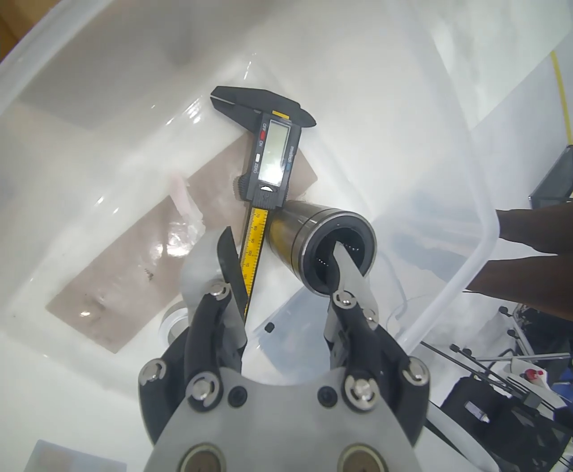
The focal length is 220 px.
For the steel linear bearing @ [308, 229] versus the point at [264, 347], the deeper object is the point at [264, 347].
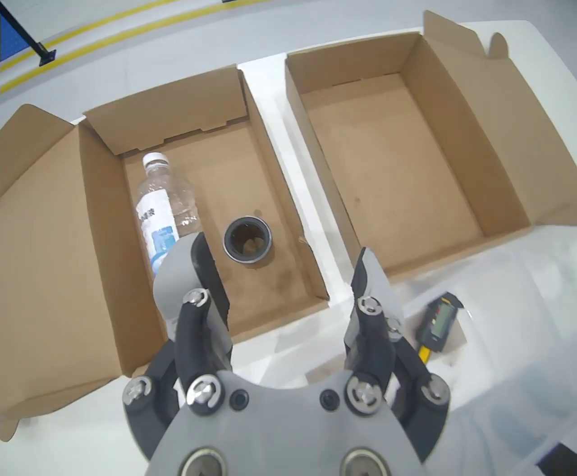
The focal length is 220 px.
For the point at [72, 207] versus the point at [358, 460], the deeper object is the point at [72, 207].
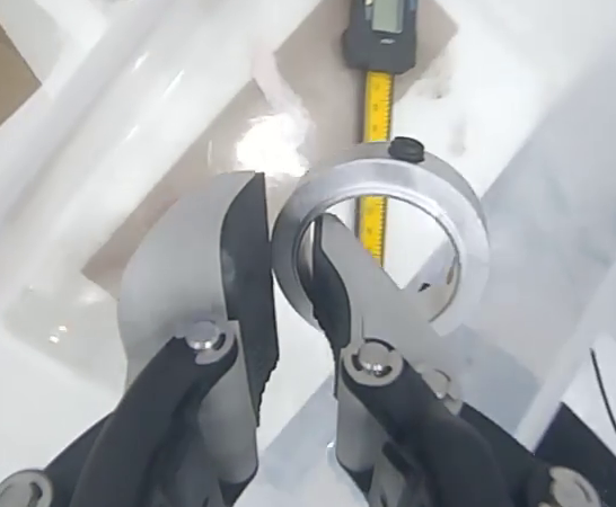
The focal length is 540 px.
For the yellow-and-black caliper @ [378, 6] versus the point at [433, 384], the deeper object is the yellow-and-black caliper @ [378, 6].
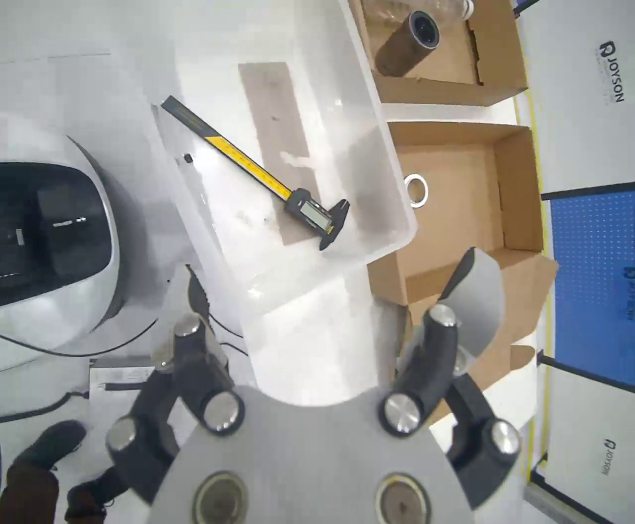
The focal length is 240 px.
For the point at [455, 255] versus the caliper @ [260, 177], the deeper object is the point at [455, 255].
